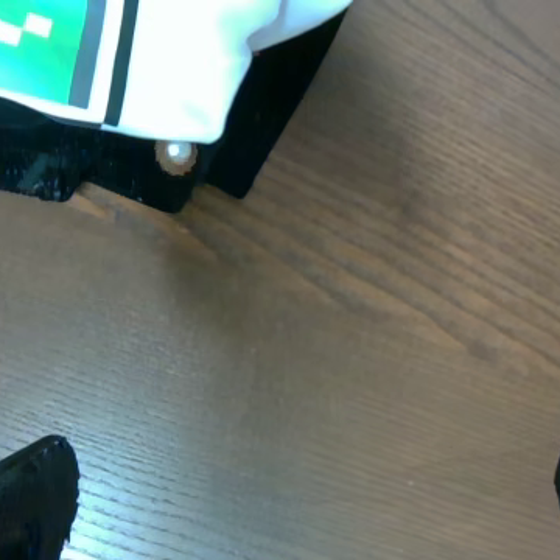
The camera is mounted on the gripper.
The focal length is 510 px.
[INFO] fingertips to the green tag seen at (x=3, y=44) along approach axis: 5.3 inches
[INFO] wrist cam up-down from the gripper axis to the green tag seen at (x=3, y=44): Up 2.7 inches
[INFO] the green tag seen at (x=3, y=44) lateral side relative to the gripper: Left
